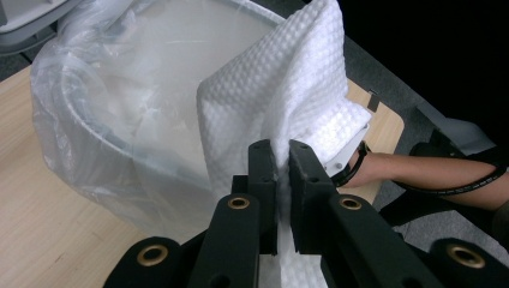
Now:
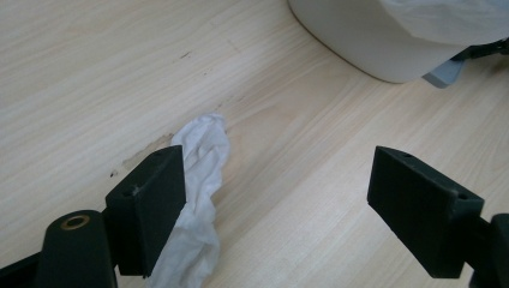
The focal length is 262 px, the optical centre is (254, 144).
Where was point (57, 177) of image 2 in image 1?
out of view
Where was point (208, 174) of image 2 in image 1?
out of view
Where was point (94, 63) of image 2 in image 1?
out of view
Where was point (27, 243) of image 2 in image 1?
out of view
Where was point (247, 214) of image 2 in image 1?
out of view
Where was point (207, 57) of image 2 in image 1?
[76, 253]
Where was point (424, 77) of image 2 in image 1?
hidden
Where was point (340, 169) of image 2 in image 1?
out of view
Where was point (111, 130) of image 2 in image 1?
out of view
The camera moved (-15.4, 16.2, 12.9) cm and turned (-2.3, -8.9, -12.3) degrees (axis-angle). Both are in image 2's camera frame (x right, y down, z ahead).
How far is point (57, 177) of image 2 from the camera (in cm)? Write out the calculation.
In image 1: out of view, so can't triangulate
Depth by eye ≈ 18.7 cm
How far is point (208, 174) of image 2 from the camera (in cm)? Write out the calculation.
In image 1: out of view, so can't triangulate
Depth by eye ≈ 18.9 cm
